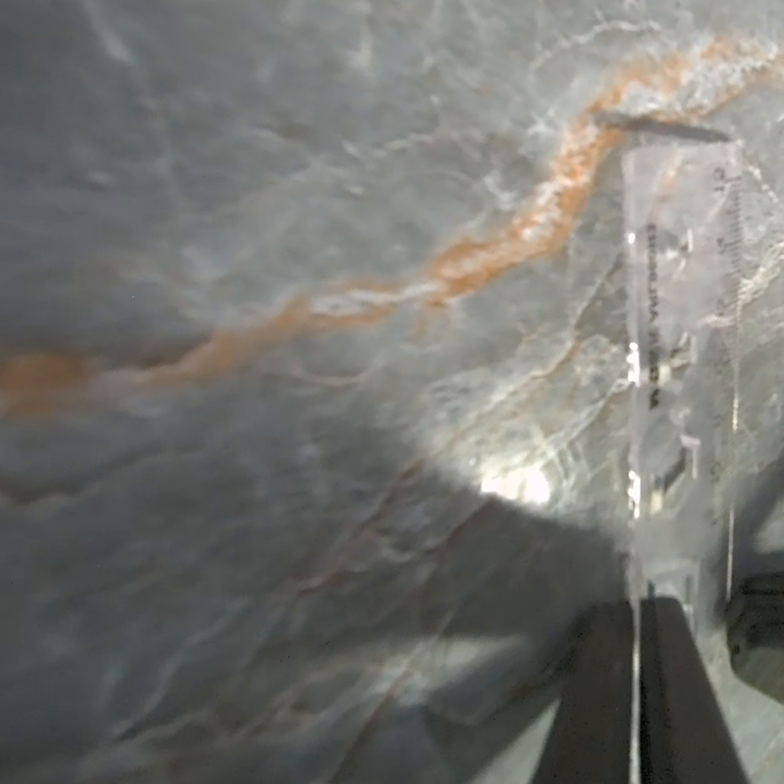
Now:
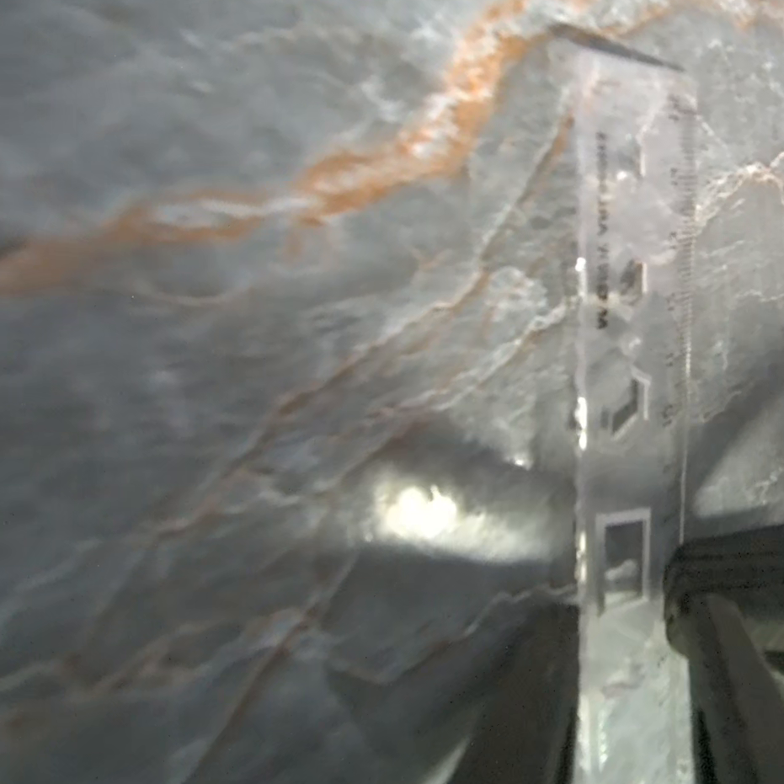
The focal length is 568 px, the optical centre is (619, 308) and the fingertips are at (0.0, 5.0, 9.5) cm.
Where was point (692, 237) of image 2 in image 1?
[754, 298]
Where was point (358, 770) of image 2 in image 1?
out of view
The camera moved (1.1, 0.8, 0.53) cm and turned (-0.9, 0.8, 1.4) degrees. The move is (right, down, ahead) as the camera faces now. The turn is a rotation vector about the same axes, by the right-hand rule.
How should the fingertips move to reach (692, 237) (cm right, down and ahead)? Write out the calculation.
Same point in image 1: (754, 298)
Lens distortion: small
Without the rotation = (754, 298) rotated by (0.9, -0.8, -1.4) degrees = (745, 286)
Shift in x = 745 - 692 = 53 px
Pixels from centre = 745 - 619 = 126 px
Depth = (focal length * move right - pixels from centre * move ahead) / shift = (568 * 1.1 - 126 * 0.53) / 53 = (624.8 - 66.78) / 53 = 558.02 / 53 = 10.5 cm
Right of the camera = (x - centre x) * depth / focal length = (692 - 619) * 10.5 / 568 = 1.3 cm
Down from the camera = (y - centre y) * depth / focal length = (237 - 308) * 10.5 / 568 = -1.3 cm
Offset = (right, down, depth) - fingertips = (1.3, -1.3, 10.5) - (0.0, 5.0, 9.5) = (1.3, -6.3, 1.0) cm
Between the fingers? no
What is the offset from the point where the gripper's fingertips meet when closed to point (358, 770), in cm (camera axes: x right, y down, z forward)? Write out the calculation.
Same point in image 1: out of view, so can't triangulate
Estimated depth ≈ 7.7 cm
Right of the camera ≈ -3.6 cm
Down from the camera ≈ 5.9 cm
Offset = (right, down, depth) - fingertips = (-3.6, 5.9, 7.7) - (0.0, 5.0, 9.5) = (-3.6, 0.9, -1.8) cm
Between the fingers? maybe
